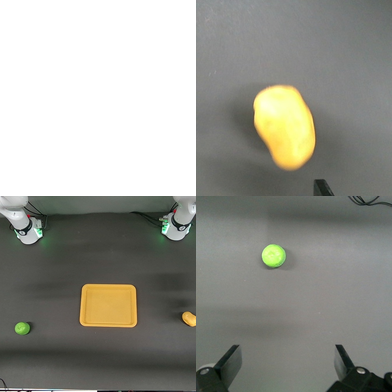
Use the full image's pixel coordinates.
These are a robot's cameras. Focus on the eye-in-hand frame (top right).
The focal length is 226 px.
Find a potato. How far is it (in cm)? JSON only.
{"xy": [284, 126], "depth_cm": 22.0}
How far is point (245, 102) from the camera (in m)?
0.273
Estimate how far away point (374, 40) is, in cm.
25.8
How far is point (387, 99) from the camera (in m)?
0.273
